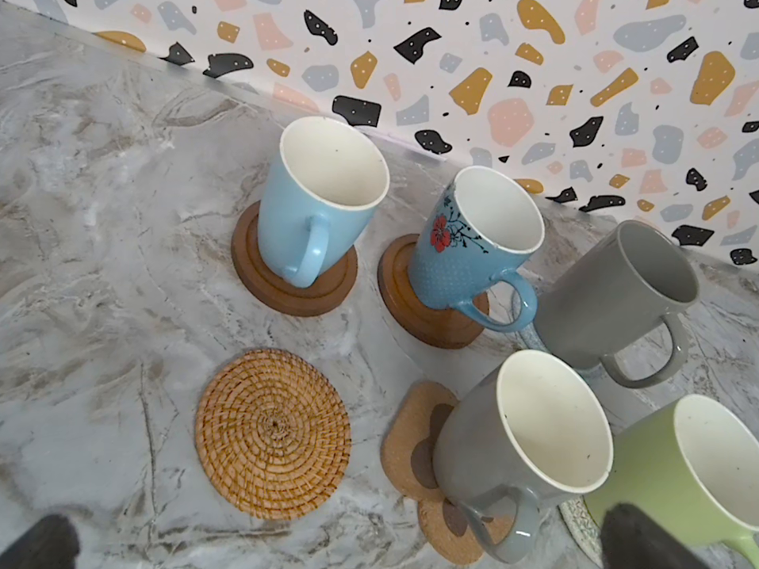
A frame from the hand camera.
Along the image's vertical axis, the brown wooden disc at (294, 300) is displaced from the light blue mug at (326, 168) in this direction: down.
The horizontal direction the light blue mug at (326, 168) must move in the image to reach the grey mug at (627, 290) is right.
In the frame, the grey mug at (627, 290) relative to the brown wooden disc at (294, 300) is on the right.
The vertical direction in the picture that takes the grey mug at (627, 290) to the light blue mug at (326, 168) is up.
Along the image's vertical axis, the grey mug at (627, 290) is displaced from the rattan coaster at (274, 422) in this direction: up.
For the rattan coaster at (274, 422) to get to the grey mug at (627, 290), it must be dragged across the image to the right.
